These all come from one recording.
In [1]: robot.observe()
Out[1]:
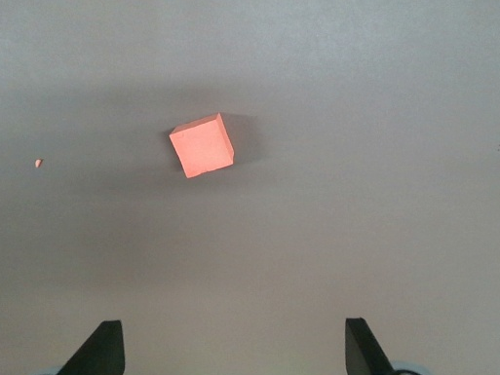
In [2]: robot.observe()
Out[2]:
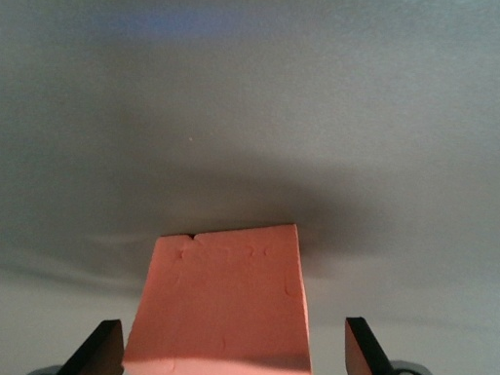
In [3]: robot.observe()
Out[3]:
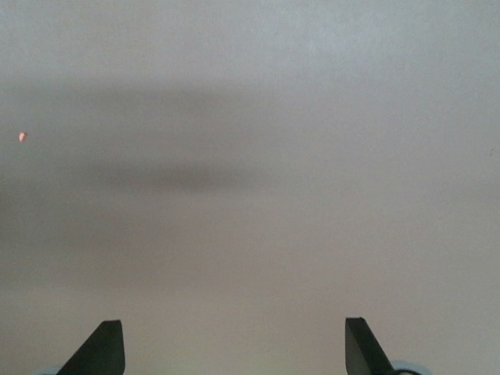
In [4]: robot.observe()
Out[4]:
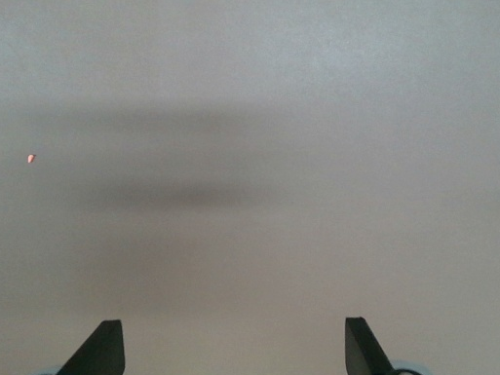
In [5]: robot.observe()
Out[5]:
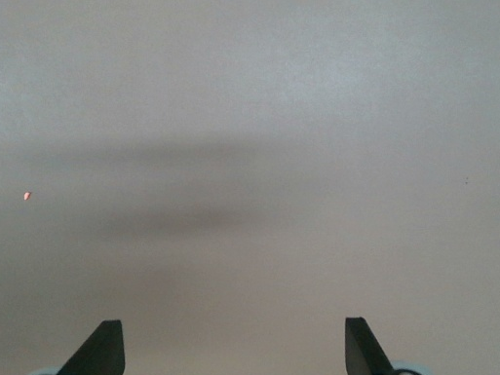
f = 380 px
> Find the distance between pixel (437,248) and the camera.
56.5 centimetres.
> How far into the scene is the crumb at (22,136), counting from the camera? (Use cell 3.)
51.7 centimetres.
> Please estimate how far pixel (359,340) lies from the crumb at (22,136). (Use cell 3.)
53.5 centimetres.
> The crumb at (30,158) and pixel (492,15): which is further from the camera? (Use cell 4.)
The crumb at (30,158).
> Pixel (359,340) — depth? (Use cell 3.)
12.8 centimetres.
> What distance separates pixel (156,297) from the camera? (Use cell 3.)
60.1 centimetres.
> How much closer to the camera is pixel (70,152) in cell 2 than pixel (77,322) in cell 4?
45.3 centimetres.
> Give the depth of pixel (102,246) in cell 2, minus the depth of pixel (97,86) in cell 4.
-31.8 centimetres.
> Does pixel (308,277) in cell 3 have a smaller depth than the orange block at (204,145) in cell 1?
No.
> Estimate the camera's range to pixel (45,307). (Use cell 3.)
60.9 centimetres.
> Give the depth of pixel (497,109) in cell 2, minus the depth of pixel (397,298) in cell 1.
-48.0 centimetres.
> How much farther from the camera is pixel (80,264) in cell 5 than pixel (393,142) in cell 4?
8.8 centimetres.
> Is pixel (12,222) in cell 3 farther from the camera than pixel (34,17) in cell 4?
Yes.
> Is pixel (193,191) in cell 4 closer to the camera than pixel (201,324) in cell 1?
Yes.
